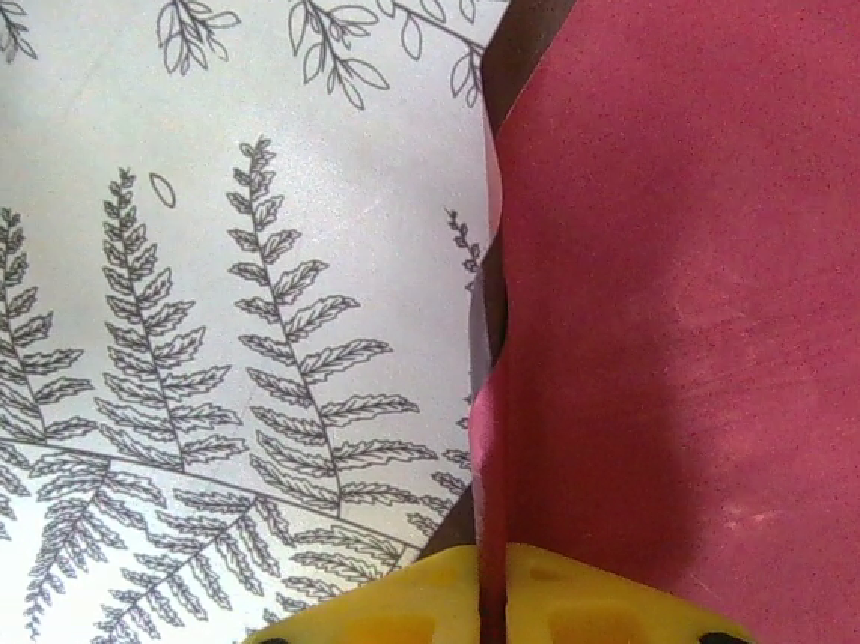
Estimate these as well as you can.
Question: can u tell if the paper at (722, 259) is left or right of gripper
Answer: right

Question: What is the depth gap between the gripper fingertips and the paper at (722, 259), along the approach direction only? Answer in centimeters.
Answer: 0.9

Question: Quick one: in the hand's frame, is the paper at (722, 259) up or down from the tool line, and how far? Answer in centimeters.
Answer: 4.8 up

